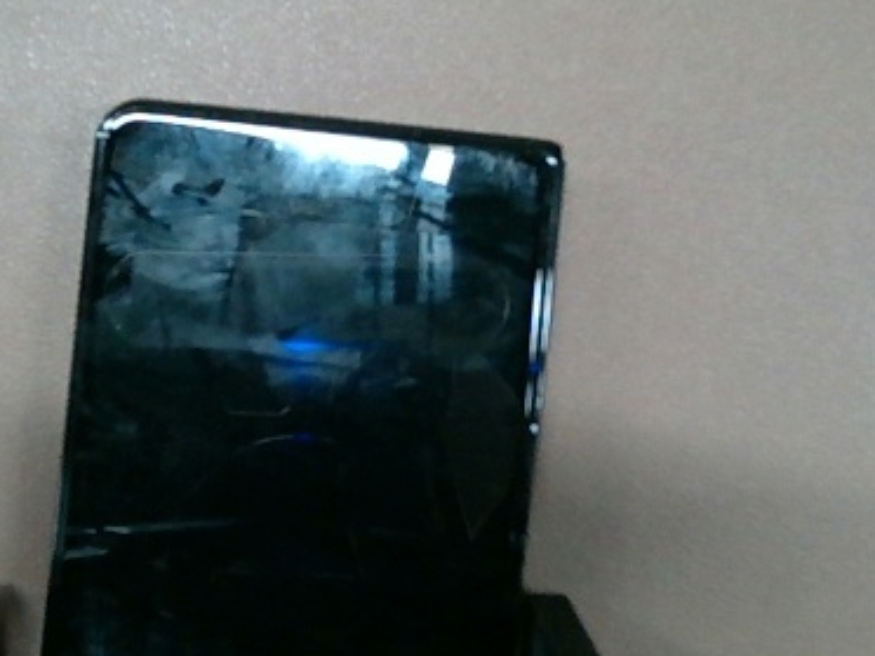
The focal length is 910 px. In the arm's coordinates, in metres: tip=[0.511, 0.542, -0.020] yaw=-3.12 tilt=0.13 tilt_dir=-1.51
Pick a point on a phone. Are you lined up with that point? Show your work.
Phone: at (314, 316)
Going straight down, the gripper lands at: (268, 616)
Offset right in the picture ≈ 0.009 m
Offset up in the picture ≈ 0.055 m
Picture right, in the arm's axes = (cos(yaw), sin(yaw)) = (cos(-3.12), sin(-3.12)) = (-1.000, -0.022)
Picture up, in the arm's axes = (-sin(yaw), cos(yaw)) = (0.022, -1.000)
Move = offset right × picture right + offset up × picture up = 0.009 × (-1.000, -0.022) + 0.055 × (0.022, -1.000) = (-0.008, -0.055) m
New position = tip + move = (0.511, 0.542) + (-0.008, -0.055) = (0.503, 0.487) m
Distance to move = √((-0.008)² + (-0.055)²) = 0.056 m
Lined up (within 0.02 m)? 0.056 ≥ 0.02, so no
